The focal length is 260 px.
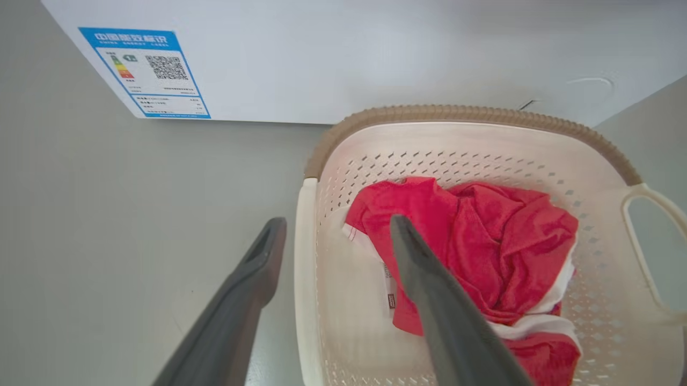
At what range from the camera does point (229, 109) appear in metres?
0.301

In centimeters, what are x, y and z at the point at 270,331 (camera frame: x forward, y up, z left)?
(26.8, -12.9, 7.5)

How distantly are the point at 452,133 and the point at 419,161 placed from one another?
0.050 meters

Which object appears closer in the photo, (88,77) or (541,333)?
(541,333)

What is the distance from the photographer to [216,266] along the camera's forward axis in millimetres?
282

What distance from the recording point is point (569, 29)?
216 mm

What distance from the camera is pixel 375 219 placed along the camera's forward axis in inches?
11.64

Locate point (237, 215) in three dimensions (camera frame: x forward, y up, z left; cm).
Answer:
(30.3, -1.2, 12.2)

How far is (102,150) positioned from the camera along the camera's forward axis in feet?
0.981

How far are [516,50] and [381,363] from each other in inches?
12.83

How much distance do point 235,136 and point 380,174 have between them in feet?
0.623

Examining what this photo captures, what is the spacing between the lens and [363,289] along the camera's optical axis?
11.46 inches

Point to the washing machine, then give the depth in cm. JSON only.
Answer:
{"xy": [376, 53], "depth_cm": 23.9}

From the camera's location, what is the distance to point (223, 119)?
0.318m

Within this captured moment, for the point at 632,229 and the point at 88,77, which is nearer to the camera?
the point at 632,229

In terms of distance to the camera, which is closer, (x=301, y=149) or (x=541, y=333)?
(x=541, y=333)

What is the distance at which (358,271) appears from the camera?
298 mm

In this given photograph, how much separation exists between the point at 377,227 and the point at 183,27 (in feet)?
0.835
